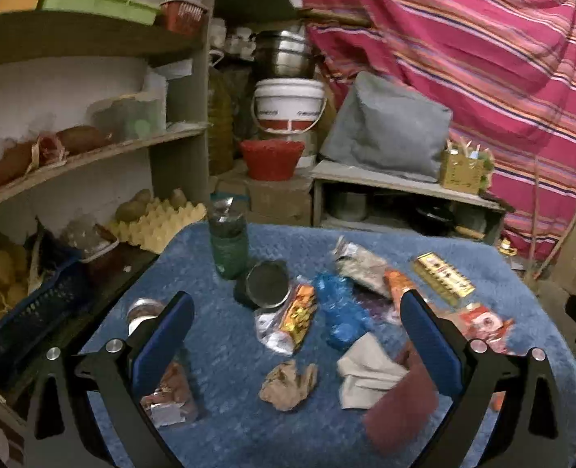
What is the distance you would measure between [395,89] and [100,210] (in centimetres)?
109.5

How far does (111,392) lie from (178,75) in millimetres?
876

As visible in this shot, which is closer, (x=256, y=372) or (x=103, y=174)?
(x=256, y=372)

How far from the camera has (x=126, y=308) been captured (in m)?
0.306

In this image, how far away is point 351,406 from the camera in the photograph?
19.6 centimetres

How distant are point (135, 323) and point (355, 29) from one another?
1.312 metres

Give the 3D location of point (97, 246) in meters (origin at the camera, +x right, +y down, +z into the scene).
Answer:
(-0.445, 0.035, 0.465)

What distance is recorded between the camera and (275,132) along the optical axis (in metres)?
0.949

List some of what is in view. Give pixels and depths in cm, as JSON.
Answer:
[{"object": "green bottle", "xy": [229, 241], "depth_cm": 32.8}, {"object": "crumpled brown paper", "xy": [290, 385], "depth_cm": 19.7}, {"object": "blue plastic bag", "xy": [338, 310], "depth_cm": 29.2}, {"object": "blue mat", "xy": [230, 431], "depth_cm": 17.8}]

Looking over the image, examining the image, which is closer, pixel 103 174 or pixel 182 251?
pixel 182 251

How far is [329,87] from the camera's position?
1049mm

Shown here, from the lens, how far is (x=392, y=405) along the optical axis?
15.9cm

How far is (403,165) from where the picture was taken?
0.824 metres

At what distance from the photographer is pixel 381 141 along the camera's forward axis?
0.824m

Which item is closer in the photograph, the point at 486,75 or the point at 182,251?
the point at 182,251

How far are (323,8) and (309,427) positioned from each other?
56.60 inches

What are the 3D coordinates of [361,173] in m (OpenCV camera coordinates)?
(0.264, -0.216, 0.864)

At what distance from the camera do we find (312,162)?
103.0 centimetres
